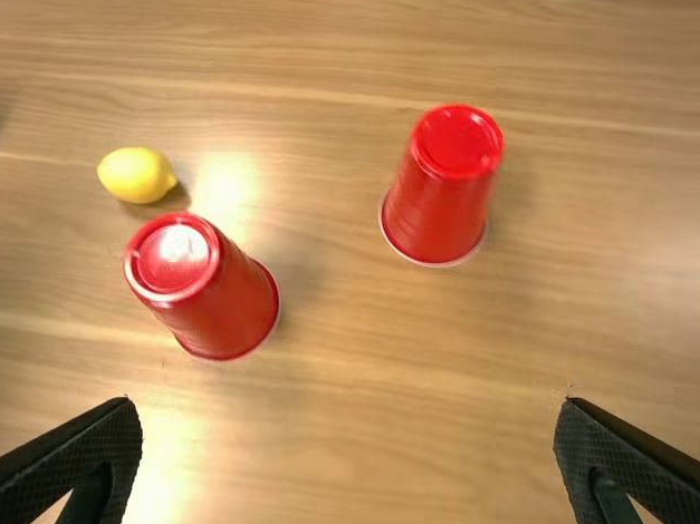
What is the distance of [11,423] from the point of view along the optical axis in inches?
13.45

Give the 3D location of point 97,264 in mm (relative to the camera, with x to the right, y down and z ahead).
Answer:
(-230, 3, 391)

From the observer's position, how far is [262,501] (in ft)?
1.042

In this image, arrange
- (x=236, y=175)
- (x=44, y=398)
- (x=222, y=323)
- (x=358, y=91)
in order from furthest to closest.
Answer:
(x=358, y=91), (x=236, y=175), (x=44, y=398), (x=222, y=323)

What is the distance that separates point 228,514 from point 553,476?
24.2 centimetres

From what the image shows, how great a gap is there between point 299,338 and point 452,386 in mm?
130

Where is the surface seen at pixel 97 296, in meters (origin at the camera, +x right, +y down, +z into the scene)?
(-0.224, 0.030, 0.379)

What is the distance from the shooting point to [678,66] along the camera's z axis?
458 millimetres

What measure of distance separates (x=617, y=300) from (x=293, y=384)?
282 mm

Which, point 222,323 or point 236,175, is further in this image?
point 236,175

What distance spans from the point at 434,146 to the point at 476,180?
0.036m

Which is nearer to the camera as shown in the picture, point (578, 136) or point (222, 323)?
point (222, 323)

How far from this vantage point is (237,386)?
348 millimetres

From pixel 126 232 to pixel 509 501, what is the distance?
39.4 cm

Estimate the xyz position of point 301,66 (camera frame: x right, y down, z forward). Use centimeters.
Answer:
(-5.2, -21.4, 47.0)

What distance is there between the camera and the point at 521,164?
419mm

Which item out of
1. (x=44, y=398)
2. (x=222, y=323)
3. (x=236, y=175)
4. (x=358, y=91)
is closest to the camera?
(x=222, y=323)

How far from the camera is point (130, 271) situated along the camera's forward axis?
26.3 centimetres

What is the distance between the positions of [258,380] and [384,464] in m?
0.118

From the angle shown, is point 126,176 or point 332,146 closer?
point 126,176

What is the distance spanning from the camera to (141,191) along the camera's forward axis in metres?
0.384

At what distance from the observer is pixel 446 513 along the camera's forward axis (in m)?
0.312

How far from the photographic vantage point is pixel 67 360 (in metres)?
0.359
